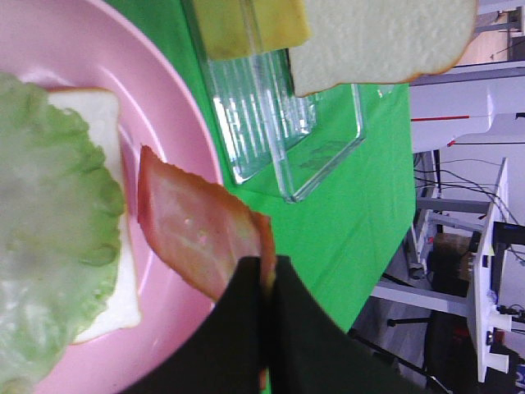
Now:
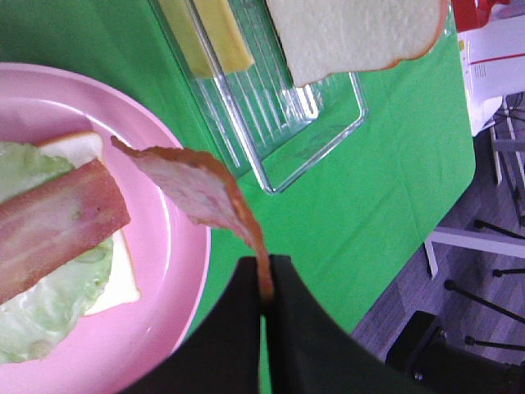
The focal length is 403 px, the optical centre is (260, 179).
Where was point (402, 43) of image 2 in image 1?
[426, 56]
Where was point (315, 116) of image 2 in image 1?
[307, 132]
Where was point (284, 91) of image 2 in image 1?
[284, 98]
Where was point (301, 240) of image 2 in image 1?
hidden
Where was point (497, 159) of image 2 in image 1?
hidden
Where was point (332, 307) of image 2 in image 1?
hidden
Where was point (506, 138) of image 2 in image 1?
hidden
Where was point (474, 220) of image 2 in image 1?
hidden
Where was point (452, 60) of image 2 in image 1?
[404, 103]
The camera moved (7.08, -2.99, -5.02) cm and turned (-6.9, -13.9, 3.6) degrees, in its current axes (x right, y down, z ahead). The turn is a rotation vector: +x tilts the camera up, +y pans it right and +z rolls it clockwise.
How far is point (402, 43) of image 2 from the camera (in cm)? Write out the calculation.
In image 1: (426, 56)
Lens distortion: small
Without the rotation = (426, 56) rotated by (6.9, 13.9, -3.6) degrees = (557, -39)
Parallax in x = 557 - 402 = 155 px
Pixels from centre = 557 - 260 = 297 px
Depth = (focal length × move right - pixels from centre × move ahead) / parallax = (403 × 7.08 - 297 × (-5.02)) / 155 = (2853.24 - (-1490.94)) / 155 = 4344.18 / 155 = 28.0 cm
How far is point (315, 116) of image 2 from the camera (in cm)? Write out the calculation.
In image 1: (307, 132)
Lens distortion: small
Without the rotation = (307, 132) rotated by (6.9, 13.9, -3.6) degrees = (408, 71)
Parallax in x = 408 - 315 = 93 px
Pixels from centre = 408 - 260 = 148 px
Depth = (focal length × move right - pixels from centre × move ahead) / parallax = (403 × 7.08 - 148 × (-5.02)) / 93 = (2853.24 - (-742.96)) / 93 = 3596.2 / 93 = 38.7 cm
